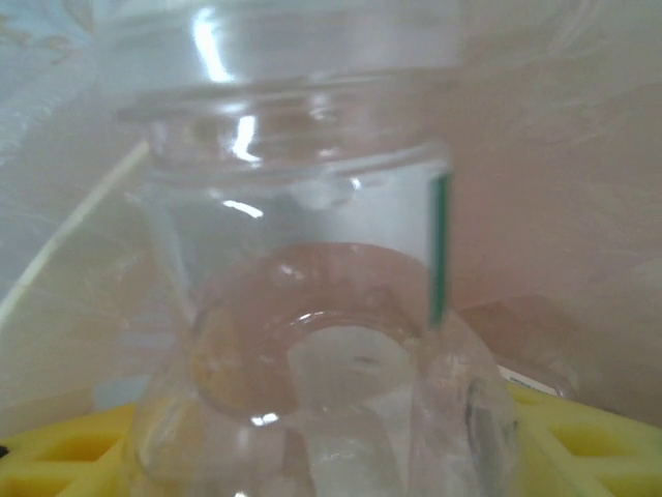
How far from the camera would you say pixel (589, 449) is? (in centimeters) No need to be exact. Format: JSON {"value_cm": 7}
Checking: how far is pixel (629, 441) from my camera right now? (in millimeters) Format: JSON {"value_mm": 62}
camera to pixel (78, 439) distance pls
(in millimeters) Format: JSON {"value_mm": 73}
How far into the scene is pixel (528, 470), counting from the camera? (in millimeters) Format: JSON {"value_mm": 62}
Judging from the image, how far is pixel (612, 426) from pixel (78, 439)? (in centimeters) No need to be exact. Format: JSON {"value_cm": 9}
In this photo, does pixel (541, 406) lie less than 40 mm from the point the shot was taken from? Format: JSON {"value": false}
